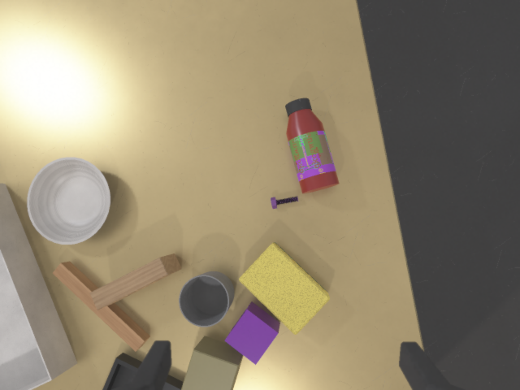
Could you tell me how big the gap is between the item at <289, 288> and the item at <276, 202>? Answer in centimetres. 4.1
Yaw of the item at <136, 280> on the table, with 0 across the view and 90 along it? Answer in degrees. 27
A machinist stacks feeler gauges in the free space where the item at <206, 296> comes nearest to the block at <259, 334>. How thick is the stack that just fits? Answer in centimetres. 1.6
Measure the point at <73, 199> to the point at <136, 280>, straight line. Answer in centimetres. 15.3
